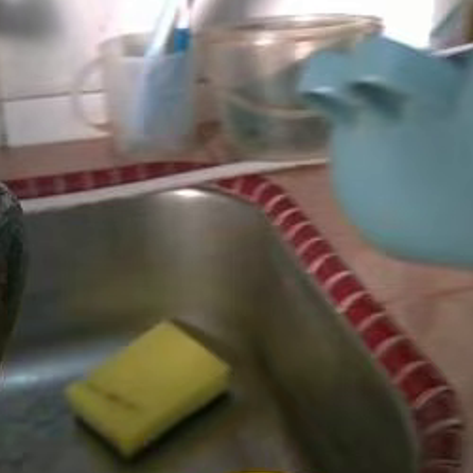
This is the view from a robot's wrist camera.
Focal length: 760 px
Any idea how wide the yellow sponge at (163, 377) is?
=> about 9.6 cm
